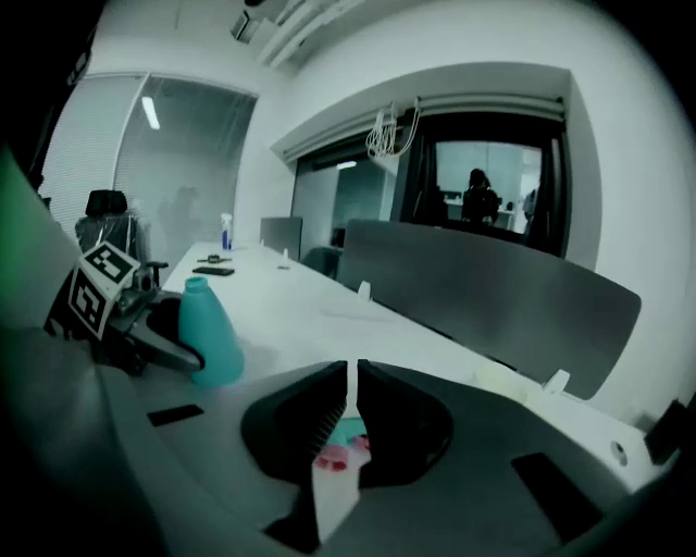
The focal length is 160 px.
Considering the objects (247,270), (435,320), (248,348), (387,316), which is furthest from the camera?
(247,270)

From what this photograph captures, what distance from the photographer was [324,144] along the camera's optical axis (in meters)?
1.037

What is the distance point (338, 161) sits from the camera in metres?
1.259

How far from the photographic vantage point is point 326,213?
145.8 cm

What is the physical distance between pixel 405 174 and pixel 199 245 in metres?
1.525

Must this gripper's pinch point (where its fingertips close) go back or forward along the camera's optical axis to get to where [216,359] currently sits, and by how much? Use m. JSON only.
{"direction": "forward", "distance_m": 0.043}

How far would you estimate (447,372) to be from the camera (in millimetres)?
252

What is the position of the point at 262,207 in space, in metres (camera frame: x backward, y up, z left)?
(-1.504, 0.765, 0.893)

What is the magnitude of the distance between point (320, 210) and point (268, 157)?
2.649 feet

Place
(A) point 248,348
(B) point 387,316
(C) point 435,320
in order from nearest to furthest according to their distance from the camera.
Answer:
(A) point 248,348 < (C) point 435,320 < (B) point 387,316

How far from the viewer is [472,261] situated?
29.3 cm

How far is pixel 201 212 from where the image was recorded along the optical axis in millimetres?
1126

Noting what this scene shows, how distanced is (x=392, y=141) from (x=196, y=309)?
104.7cm

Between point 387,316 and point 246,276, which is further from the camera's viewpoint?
point 246,276

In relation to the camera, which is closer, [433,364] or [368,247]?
[433,364]

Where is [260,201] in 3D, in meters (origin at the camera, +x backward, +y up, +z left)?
(-1.470, 0.813, 0.907)

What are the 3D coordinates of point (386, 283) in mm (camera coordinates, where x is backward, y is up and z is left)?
(-456, -6, -105)

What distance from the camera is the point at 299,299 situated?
1.491 ft

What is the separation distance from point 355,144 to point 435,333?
4.699ft

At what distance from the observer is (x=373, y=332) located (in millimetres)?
355

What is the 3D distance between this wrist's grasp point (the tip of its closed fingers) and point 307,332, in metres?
0.233

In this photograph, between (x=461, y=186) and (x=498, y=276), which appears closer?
(x=498, y=276)

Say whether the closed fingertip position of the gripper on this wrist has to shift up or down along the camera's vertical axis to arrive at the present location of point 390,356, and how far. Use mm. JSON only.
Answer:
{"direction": "down", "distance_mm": 87}

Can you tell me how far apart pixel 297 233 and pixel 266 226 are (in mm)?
542

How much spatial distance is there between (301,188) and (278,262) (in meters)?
1.215

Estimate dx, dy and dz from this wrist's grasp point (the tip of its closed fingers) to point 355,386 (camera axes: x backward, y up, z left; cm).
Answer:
(-10.8, -10.0, -1.5)

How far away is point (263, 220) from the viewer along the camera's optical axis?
4.040ft
